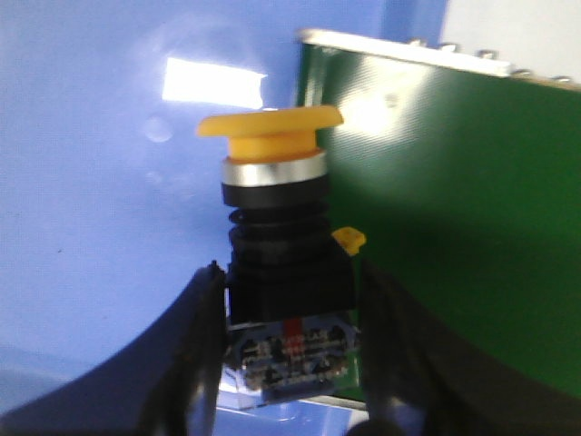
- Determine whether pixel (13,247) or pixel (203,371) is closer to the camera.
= pixel (203,371)
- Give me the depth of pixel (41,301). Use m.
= 0.259
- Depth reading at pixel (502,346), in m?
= 0.194
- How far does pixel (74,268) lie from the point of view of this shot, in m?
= 0.255
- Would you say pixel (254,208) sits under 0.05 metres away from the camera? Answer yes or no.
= No.
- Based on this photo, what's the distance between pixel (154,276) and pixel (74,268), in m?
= 0.045
